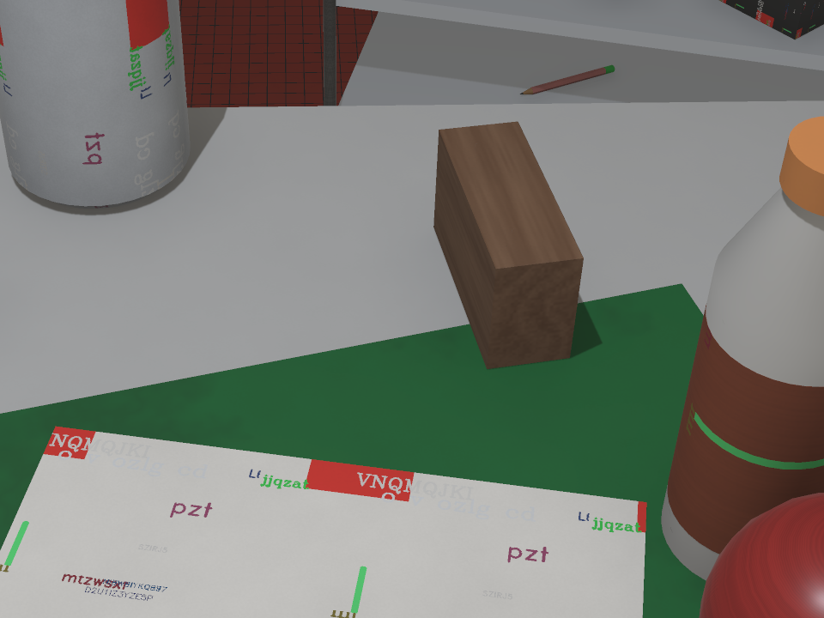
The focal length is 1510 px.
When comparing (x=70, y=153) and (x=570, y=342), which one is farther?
(x=70, y=153)

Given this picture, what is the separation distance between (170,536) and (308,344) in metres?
0.104

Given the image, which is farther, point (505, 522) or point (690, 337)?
point (690, 337)

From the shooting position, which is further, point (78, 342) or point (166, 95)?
point (166, 95)

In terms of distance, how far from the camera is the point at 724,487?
1.537ft

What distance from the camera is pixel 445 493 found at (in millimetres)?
522

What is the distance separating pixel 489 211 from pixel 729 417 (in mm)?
144

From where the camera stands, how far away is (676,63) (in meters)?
1.710

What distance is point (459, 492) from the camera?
0.522 meters

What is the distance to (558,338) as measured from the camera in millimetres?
566

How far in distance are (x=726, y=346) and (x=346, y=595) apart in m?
0.147

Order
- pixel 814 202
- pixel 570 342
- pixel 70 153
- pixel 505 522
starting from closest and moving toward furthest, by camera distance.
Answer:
pixel 814 202 → pixel 505 522 → pixel 570 342 → pixel 70 153

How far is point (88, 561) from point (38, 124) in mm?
195

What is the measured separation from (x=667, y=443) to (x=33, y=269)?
25.8cm

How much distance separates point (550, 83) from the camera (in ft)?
5.432

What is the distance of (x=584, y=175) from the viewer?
0.664m

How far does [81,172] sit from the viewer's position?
615 millimetres

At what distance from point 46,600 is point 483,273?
19.2 cm

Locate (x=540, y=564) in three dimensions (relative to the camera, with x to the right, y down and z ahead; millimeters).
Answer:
(42, 84, 500)

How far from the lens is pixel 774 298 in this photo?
42.2cm

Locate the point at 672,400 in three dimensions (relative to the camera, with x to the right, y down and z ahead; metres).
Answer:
(0.096, 0.034, 0.560)

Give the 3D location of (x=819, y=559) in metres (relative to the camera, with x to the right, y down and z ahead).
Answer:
(0.111, 0.068, 0.411)

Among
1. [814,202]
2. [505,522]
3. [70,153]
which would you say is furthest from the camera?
[70,153]
